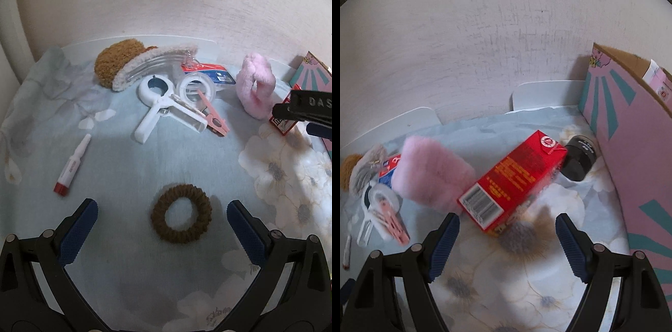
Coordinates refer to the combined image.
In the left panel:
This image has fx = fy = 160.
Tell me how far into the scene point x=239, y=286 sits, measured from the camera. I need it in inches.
~3.9 in
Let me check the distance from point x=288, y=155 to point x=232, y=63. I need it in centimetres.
~20.6 cm
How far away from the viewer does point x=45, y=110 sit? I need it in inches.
~6.5 in
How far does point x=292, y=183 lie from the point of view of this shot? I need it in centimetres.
~14.8 cm
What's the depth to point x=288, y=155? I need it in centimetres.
~16.7 cm
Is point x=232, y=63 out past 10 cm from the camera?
Yes
